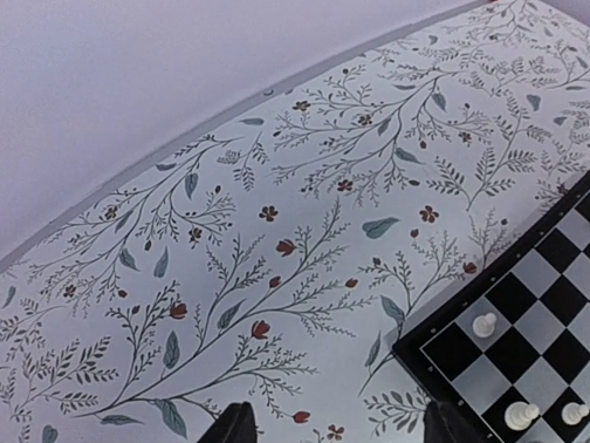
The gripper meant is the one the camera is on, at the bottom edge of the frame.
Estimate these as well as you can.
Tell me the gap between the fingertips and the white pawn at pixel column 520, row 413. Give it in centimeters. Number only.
19
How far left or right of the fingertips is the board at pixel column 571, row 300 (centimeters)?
right 18
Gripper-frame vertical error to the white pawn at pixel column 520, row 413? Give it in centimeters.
down 13
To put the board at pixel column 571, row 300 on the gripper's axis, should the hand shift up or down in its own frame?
down
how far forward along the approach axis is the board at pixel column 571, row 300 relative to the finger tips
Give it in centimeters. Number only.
16
